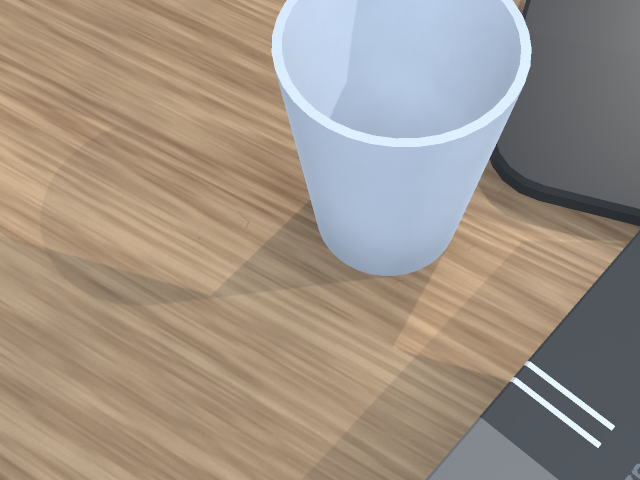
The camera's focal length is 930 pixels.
How far into the scene is the cup at 396,95, counting from the camera in centimetres? 33.8 centimetres
What's the distance from my viewpoint to pixel 619,36 in centimetres? 38.6 centimetres
Tell me how far into the scene pixel 565,193 sits, measured from the camera. I need it in centimetres. 34.9 centimetres
Which of pixel 528,3 and pixel 299,68 is the camera farther from? pixel 528,3
Can you measure pixel 570,187 to the cup at 396,95 in centimetres? 7.5 centimetres
